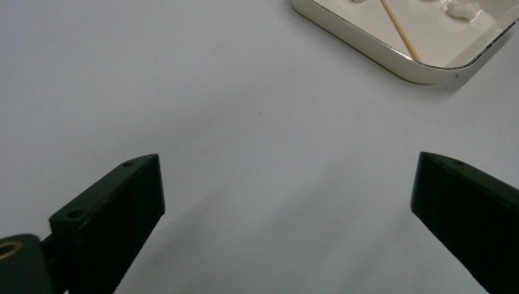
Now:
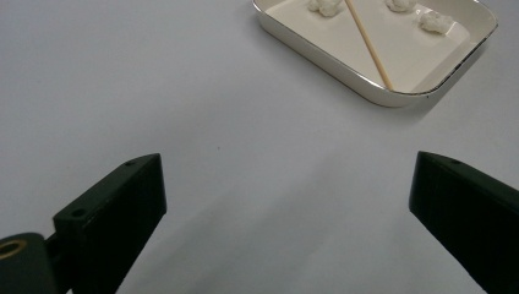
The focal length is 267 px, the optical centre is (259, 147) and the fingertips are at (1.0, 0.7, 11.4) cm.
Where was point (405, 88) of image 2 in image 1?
[437, 64]
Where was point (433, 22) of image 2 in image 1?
[461, 8]
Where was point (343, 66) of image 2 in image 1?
[374, 40]
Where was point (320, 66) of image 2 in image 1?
[351, 44]
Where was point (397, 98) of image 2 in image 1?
[427, 72]
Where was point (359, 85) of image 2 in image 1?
[390, 60]
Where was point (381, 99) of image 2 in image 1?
[412, 75]
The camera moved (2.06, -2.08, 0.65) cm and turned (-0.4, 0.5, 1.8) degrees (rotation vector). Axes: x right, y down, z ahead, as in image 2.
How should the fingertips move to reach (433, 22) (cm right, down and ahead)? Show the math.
In image 1: (461, 8)
Lens distortion: small
With the camera's turn undone = (461, 8) rotated by (0.4, -0.5, -1.8) degrees = (454, 0)
Shift in y = 0 - 22 = -22 px
Pixels from centre = 0 - 147 = -147 px
Depth = (focal length * move down - pixels from centre * move ahead) / shift = (267 * (-2.08) - (-147) * 0.65) / (-22) = (-555.36 - (-95.55)) / (-22) = -459.81 / (-22) = 20.9 cm
Right of the camera ~ 13.8 cm
Down from the camera ~ -9.9 cm
From the fingertips = (right, down, depth) - fingertips = (13.8, -9.9, 20.9) - (1.0, 0.7, 11.4) = (12.8, -10.6, 9.5) cm
Between the fingers? no
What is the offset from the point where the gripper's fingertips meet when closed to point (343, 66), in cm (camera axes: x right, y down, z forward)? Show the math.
In image 1: (374, 40)
Lens distortion: small
With the camera's turn undone = (374, 40) rotated by (0.4, -0.5, -1.8) degrees = (368, 35)
Shift in y = 35 - 66 = -31 px
Pixels from centre = 35 - 147 = -112 px
Depth = (focal length * move down - pixels from centre * move ahead) / shift = (267 * (-2.08) - (-112) * 0.65) / (-31) = (-555.36 - (-72.8)) / (-31) = -482.56 / (-31) = 15.6 cm
Right of the camera = (x - centre x) * depth / focal length = (343 - 259) * 15.6 / 267 = 4.9 cm
Down from the camera = (y - centre y) * depth / focal length = (66 - 147) * 15.6 / 267 = -4.7 cm
From the fingertips = (right, down, depth) - fingertips = (4.9, -4.7, 15.6) - (1.0, 0.7, 11.4) = (3.9, -5.4, 4.2) cm
Between the fingers? no
